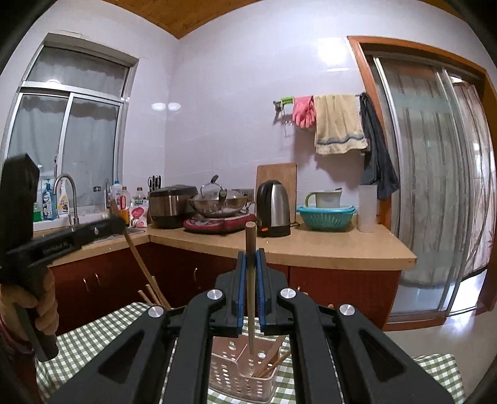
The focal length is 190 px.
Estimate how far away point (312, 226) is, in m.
0.862
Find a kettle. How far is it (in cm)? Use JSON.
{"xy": [271, 198], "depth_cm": 76.2}
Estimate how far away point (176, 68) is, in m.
1.516
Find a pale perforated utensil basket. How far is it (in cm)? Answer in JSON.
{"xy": [233, 365], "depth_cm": 21.0}
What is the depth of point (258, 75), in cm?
114.4
